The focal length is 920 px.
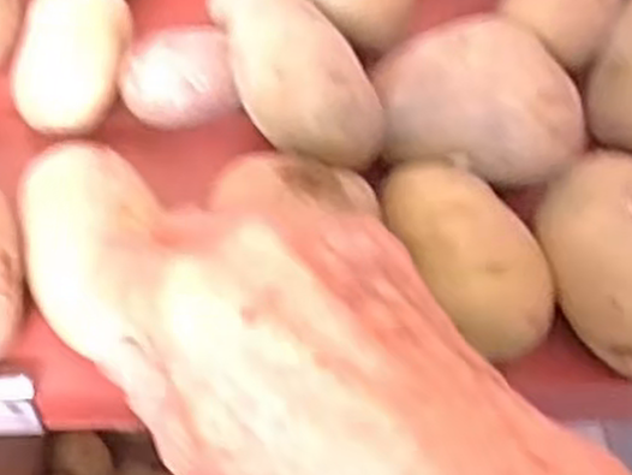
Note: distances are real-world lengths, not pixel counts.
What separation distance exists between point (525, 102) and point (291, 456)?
0.677 feet

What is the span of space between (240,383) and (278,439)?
0.56 inches

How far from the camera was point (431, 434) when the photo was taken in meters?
0.192

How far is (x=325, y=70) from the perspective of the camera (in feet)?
1.122

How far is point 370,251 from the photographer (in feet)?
0.753

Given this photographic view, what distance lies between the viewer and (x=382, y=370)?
7.86 inches

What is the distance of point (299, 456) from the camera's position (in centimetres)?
19.6

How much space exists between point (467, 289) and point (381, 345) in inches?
5.41

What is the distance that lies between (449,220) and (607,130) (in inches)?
4.01

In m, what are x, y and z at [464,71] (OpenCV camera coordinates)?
(0.055, -0.063, 0.365)

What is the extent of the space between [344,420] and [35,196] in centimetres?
19.0

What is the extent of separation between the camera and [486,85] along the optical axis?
1.190 feet

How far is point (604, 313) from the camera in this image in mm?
343

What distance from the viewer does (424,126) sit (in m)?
0.376

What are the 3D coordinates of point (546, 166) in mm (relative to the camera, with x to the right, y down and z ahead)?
(85, -27, 371)

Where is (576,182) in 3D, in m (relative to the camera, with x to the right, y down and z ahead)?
(0.095, -0.021, 0.365)

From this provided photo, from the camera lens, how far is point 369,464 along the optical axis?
0.192m

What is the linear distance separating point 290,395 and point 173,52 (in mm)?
230
